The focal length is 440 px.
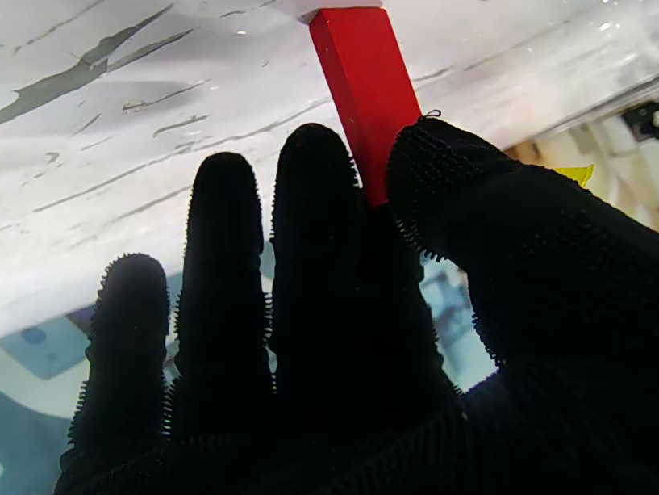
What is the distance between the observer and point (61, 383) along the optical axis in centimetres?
59.1

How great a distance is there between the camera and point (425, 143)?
8.3 centimetres

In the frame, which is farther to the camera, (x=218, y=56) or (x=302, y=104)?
(x=302, y=104)

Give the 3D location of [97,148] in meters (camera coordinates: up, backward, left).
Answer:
(0.026, -0.114, 0.060)

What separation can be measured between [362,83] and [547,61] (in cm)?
18.8

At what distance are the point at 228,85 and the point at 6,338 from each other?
2.049ft

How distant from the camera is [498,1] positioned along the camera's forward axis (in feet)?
0.413

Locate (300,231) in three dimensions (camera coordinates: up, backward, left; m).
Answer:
(0.004, -0.094, 0.006)

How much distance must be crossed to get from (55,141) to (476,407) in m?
0.104

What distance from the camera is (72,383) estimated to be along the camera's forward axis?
0.599 meters

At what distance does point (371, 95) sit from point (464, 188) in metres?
0.035

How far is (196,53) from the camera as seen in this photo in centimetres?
9.1

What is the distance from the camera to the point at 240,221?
10.9cm

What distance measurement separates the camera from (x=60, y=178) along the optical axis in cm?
12.4

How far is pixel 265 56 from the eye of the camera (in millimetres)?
103

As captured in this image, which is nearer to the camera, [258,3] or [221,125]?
[258,3]

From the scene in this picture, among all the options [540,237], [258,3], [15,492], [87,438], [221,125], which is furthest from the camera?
[15,492]

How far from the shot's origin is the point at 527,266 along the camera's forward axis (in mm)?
61

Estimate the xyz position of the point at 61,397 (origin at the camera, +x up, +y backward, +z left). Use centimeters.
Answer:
(-19.5, -58.6, 34.8)

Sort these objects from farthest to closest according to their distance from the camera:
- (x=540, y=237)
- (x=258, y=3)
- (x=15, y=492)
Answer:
(x=15, y=492) → (x=258, y=3) → (x=540, y=237)

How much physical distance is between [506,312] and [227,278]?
6.7 centimetres

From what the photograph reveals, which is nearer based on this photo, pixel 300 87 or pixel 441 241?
pixel 441 241
